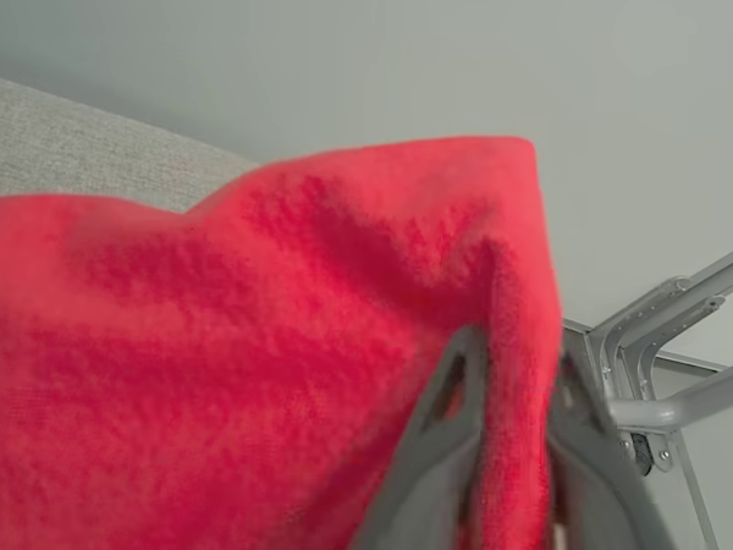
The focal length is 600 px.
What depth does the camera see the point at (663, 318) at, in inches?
29.6 inches

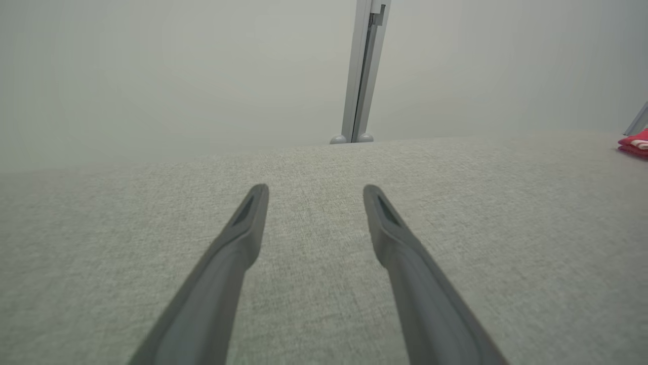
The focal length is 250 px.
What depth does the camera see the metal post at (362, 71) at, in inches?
20.6 inches

